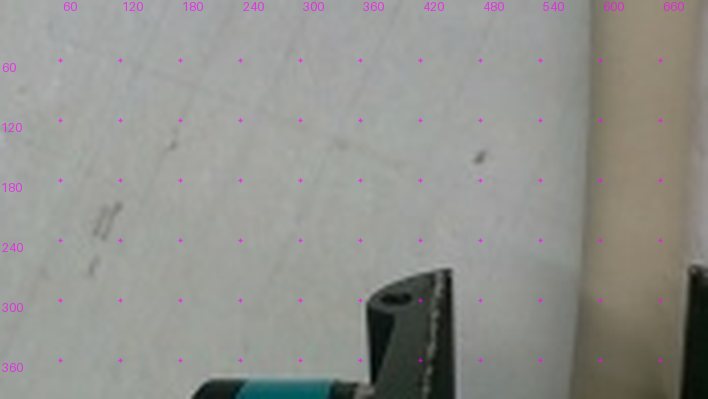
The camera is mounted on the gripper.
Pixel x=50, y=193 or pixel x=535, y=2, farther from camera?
Pixel x=50, y=193.

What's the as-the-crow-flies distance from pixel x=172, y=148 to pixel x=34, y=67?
About 0.055 metres.

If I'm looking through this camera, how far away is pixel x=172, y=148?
About 0.180 metres.

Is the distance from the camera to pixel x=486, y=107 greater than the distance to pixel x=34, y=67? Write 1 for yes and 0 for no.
0

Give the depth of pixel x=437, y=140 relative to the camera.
About 0.143 metres.

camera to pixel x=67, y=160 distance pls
About 0.198 metres.

